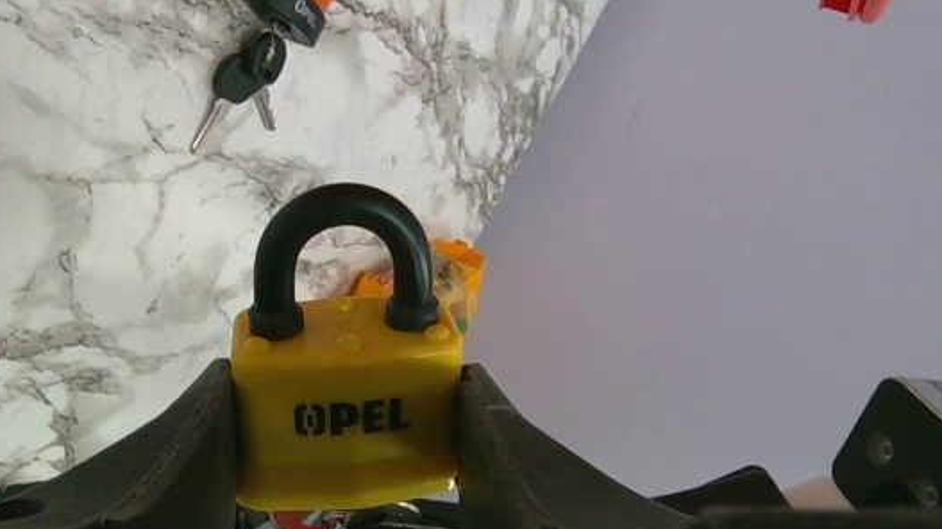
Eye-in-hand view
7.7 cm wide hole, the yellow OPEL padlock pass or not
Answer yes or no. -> Yes
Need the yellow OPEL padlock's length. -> About 6.3 cm
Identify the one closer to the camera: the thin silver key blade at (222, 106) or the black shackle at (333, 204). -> The black shackle
